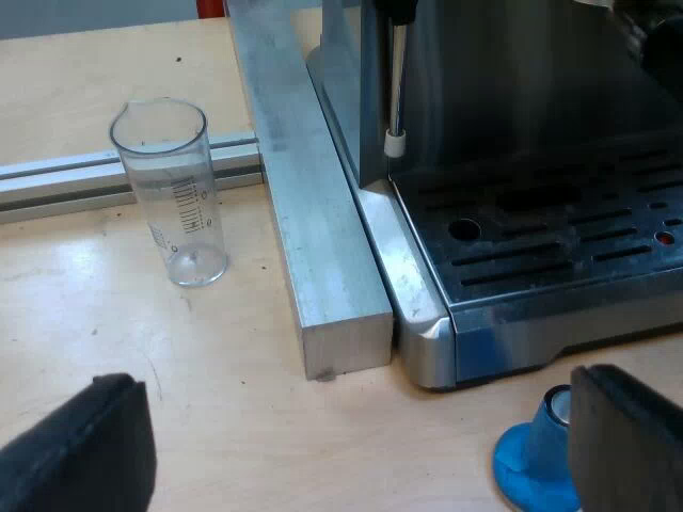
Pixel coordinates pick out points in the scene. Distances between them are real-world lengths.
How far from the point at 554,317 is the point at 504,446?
2.89 inches

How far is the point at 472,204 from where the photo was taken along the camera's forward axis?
1.304 ft

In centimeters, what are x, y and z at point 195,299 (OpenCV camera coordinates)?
(-10.0, 1.8, 42.1)

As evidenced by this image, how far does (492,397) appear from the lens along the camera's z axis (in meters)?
0.37

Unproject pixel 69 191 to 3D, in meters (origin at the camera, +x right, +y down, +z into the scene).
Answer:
(-0.200, -0.058, 0.465)

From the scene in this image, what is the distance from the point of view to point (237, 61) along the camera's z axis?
23.12 inches

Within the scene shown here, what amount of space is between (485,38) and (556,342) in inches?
6.80

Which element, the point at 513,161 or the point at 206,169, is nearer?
the point at 206,169

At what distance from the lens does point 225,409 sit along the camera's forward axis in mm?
367

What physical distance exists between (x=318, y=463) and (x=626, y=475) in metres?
0.26

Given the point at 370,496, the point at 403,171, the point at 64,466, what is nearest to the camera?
the point at 64,466

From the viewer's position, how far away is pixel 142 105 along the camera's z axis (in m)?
0.38

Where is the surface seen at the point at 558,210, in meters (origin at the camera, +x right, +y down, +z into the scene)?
(0.127, -0.037, 0.395)

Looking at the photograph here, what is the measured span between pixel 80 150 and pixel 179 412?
26.8cm

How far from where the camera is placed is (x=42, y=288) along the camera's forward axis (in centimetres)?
42.8

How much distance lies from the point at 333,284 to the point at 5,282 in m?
0.23

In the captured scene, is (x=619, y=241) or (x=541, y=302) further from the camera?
(x=619, y=241)

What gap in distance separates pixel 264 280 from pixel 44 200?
0.572 ft

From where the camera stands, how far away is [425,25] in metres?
0.34

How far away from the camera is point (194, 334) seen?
1.319ft

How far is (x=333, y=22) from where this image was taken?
0.43m

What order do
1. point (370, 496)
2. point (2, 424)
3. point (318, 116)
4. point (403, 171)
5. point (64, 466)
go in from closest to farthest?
point (64, 466) < point (370, 496) < point (2, 424) < point (403, 171) < point (318, 116)

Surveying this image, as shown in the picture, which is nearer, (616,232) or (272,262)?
(616,232)
